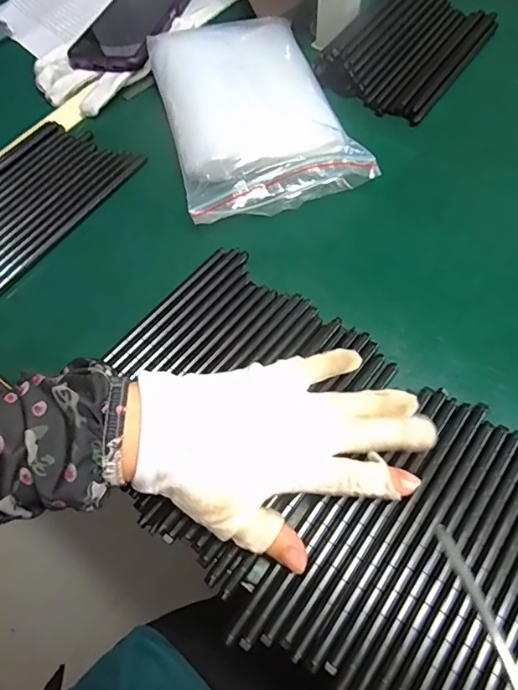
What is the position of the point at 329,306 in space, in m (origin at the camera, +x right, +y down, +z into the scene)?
(0.051, -0.028, 0.349)

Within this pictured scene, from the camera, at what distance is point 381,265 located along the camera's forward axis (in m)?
0.371

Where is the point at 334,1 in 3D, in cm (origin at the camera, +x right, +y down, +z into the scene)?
(7.0, -32.0, 45.3)

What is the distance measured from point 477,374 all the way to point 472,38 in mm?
365

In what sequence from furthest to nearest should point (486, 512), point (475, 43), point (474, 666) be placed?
1. point (475, 43)
2. point (486, 512)
3. point (474, 666)

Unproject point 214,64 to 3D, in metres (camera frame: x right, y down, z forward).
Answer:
(-0.040, -0.250, 0.435)

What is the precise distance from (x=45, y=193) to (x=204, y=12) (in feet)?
0.974

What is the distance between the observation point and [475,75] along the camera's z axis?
0.465 meters

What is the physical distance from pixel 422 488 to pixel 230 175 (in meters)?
0.263

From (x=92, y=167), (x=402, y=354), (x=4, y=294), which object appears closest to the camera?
(x=402, y=354)

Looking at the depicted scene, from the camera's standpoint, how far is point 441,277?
1.189ft

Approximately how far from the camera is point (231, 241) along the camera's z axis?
14.72 inches

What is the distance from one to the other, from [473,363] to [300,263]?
14.1 cm

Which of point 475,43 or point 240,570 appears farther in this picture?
point 475,43

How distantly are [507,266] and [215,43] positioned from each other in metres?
0.328

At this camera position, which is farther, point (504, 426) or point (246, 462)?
point (504, 426)

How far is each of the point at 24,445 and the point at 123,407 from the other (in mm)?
48

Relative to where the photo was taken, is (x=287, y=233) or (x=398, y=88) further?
(x=398, y=88)

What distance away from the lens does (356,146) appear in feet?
1.294

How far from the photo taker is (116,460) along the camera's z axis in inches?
9.52

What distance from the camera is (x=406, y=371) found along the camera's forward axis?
12.67 inches

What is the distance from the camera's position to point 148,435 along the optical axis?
0.248m

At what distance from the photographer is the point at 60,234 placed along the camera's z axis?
0.393 meters
